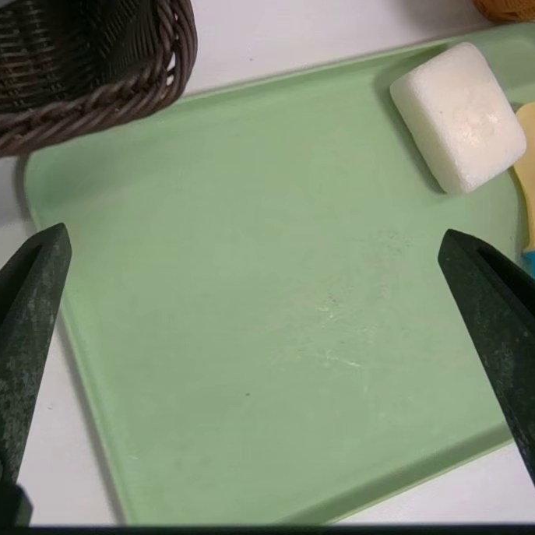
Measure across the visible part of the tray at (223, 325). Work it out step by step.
Physical size: about 27.3 cm
Edge pixels: (282, 75), (407, 489)
Size in pixels = sqrt((407 - 282)^2 + (489 - 75)^2) = 432 px
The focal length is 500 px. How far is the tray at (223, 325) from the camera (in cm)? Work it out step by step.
Distance = focal length * physical size / size in pixels = 500 * 27.3 / 432 = 31.6 cm
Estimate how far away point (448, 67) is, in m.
0.313
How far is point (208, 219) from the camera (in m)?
0.305
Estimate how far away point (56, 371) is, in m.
0.284
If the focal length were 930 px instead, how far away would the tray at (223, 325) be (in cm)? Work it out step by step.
Distance = focal length * physical size / size in pixels = 930 * 27.3 / 432 = 58.8 cm
